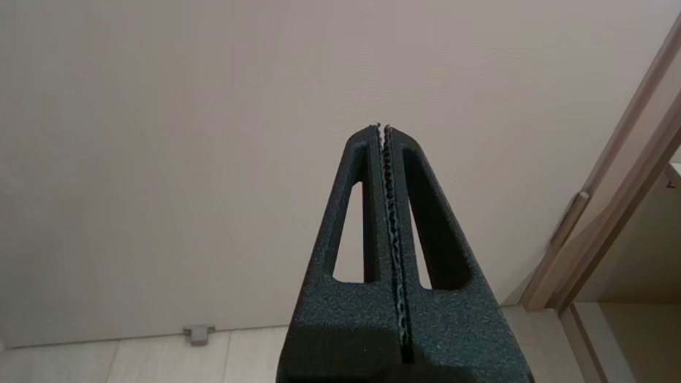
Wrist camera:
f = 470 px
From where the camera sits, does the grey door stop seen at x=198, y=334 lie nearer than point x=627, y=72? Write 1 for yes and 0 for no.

0

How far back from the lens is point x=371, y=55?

0.473 meters

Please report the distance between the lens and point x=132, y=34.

0.430 meters

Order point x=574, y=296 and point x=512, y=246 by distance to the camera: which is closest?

point x=512, y=246

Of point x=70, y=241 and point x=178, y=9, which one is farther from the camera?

point x=70, y=241

